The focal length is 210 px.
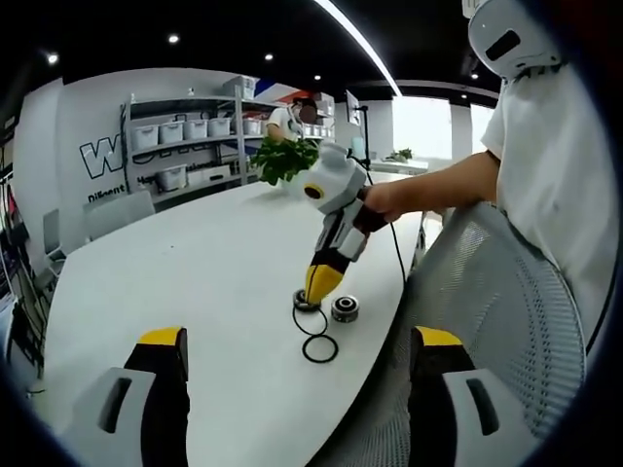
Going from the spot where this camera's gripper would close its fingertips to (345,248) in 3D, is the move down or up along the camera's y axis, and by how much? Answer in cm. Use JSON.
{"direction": "up", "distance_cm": 4.6}

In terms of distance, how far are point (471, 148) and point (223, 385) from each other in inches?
246.99

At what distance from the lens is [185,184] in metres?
2.113

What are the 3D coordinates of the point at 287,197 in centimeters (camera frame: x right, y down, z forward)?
(-9.6, -19.5, 99.0)

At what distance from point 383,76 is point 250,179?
167.38 inches

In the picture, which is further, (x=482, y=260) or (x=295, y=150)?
(x=295, y=150)

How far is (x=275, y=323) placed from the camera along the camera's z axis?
0.279 meters

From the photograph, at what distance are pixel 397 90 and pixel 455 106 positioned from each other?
68.73 inches

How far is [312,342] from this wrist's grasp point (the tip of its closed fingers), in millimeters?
152

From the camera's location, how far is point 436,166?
14.775ft

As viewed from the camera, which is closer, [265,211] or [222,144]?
[265,211]

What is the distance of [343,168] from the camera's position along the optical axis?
0.782ft

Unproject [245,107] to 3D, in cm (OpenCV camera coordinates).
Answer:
(-95.1, -200.0, 263.4)

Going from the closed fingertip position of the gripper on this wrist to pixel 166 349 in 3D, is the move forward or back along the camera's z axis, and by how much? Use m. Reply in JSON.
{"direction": "back", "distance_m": 0.044}

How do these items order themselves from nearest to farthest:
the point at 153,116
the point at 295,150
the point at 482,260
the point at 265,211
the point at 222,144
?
the point at 482,260 → the point at 265,211 → the point at 295,150 → the point at 153,116 → the point at 222,144

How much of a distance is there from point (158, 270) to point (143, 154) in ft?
7.231

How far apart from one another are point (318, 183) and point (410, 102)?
6.045 m

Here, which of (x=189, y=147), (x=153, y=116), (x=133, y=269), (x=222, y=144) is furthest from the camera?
(x=222, y=144)

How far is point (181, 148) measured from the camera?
2203 mm

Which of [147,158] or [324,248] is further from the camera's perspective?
[147,158]

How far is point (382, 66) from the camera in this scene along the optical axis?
2585mm

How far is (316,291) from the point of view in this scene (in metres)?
0.225

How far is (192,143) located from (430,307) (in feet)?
8.422

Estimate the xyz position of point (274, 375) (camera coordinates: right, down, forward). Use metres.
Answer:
(-0.038, 0.161, 0.199)

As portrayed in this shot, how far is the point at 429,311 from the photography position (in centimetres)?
23.3

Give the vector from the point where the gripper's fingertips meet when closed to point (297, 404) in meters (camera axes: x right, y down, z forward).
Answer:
(-0.014, 0.117, 0.049)

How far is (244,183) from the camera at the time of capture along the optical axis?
105.79 inches
